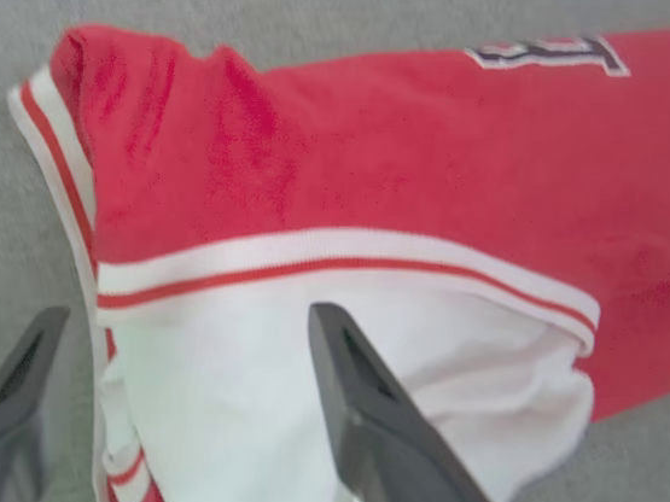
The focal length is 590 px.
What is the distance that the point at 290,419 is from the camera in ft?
0.549

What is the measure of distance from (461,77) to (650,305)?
10.3 cm

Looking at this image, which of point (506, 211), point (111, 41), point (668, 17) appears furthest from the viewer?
point (668, 17)

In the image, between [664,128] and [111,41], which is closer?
[111,41]

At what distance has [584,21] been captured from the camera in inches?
10.26

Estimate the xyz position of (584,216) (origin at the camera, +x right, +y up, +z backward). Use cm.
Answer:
(7.7, 1.1, -20.9)

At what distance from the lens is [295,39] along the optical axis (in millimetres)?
219

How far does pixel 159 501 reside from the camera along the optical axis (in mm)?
160

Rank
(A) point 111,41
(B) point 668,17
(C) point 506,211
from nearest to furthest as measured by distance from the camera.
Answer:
(A) point 111,41 < (C) point 506,211 < (B) point 668,17

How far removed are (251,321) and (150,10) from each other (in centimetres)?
12.2

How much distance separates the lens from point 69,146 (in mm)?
163

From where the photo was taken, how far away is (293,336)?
0.552 feet

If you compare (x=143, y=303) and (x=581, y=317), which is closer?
(x=143, y=303)

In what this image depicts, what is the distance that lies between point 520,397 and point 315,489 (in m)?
0.067

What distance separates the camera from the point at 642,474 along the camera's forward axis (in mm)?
246

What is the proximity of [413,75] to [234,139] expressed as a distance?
6.6 centimetres

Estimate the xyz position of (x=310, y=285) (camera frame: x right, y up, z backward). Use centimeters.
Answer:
(-0.7, -1.0, -17.1)

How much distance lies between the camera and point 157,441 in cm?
15.7

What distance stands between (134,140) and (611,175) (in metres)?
0.156

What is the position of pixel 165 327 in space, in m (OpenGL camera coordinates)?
(-0.046, -0.021, -0.156)

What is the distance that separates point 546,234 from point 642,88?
2.89 inches

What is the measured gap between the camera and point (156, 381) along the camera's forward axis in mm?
156

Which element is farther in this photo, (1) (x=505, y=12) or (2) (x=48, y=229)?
(1) (x=505, y=12)
